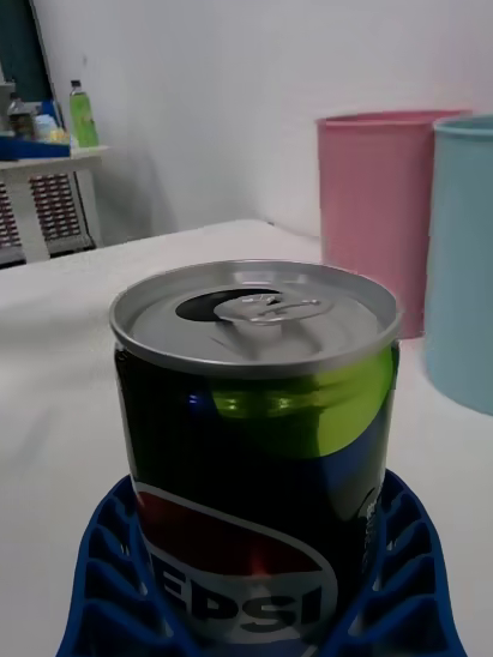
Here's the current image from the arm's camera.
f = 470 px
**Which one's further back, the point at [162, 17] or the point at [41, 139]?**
the point at [41, 139]

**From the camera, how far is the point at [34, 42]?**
around 2.746 m

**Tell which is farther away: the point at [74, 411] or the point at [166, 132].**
the point at [166, 132]

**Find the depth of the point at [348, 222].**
around 0.470 m

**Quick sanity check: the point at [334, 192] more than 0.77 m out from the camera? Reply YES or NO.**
NO

